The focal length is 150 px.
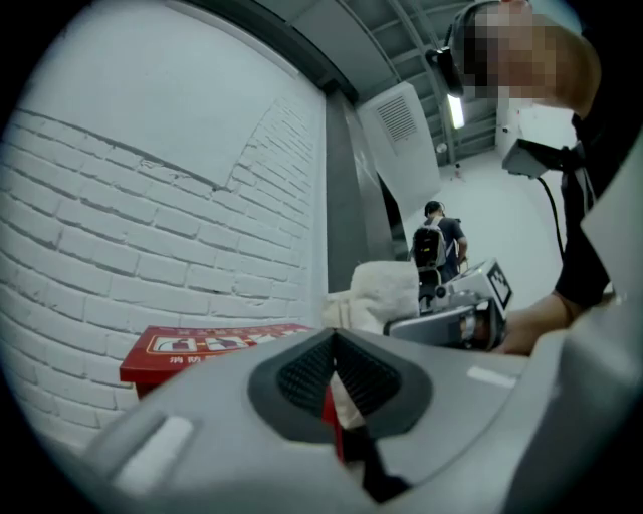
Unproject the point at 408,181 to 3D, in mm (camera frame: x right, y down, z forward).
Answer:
(2024, -1823, 3262)

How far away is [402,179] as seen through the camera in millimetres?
3239

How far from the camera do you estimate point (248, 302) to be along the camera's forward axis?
398mm

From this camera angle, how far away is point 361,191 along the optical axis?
0.696 m

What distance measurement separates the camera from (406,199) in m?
3.736

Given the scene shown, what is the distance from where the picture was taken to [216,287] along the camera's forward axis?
0.341m

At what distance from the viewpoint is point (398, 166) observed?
2.970 m

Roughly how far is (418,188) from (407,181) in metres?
0.436

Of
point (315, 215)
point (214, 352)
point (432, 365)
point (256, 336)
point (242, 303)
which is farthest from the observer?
point (315, 215)

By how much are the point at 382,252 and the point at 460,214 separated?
371.5 centimetres

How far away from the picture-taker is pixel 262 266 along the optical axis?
0.465 metres

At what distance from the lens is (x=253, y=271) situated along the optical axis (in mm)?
437

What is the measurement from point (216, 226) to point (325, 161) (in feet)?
2.741

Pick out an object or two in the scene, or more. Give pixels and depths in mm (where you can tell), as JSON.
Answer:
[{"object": "cloth", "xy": [387, 291]}, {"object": "box", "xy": [200, 345], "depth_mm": 159}]

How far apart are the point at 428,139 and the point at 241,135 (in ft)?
11.953

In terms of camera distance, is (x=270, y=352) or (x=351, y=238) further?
(x=351, y=238)

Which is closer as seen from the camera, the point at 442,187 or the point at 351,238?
the point at 351,238

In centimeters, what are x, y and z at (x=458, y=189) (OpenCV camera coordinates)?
(340.0, -169.2, 297.9)
